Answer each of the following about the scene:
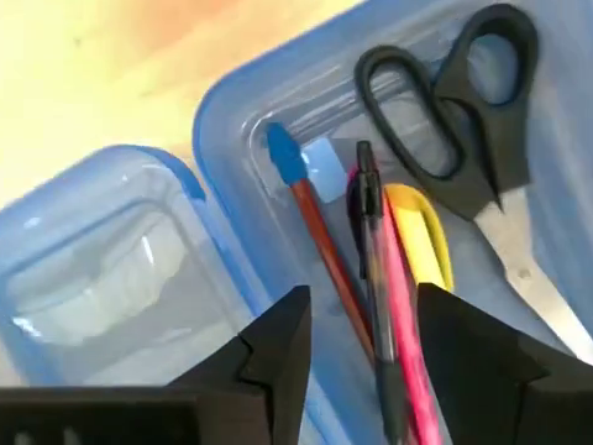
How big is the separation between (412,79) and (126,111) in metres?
0.118

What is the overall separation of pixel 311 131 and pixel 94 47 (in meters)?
0.097

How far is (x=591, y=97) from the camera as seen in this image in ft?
0.466

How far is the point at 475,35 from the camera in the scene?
5.56 inches

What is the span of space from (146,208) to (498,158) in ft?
0.468

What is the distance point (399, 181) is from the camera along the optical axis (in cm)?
16.1

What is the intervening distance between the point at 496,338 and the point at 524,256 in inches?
4.08

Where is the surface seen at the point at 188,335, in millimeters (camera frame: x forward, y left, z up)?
(183, 48, -51)

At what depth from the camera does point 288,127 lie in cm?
16.4

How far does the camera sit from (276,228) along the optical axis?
17.1cm

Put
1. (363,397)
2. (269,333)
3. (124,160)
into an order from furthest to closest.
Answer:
(363,397) → (124,160) → (269,333)

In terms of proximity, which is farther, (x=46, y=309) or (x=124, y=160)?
(x=46, y=309)

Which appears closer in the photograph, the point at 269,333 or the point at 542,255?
the point at 269,333

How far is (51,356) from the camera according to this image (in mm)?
192

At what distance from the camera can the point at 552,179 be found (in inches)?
6.12

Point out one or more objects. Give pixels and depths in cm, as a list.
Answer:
- pink pen (404, 318): 15.8 cm
- blue cap (285, 152): 16.2 cm

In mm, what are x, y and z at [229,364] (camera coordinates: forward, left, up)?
(65, 11, -23)

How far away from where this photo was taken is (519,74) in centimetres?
14.4
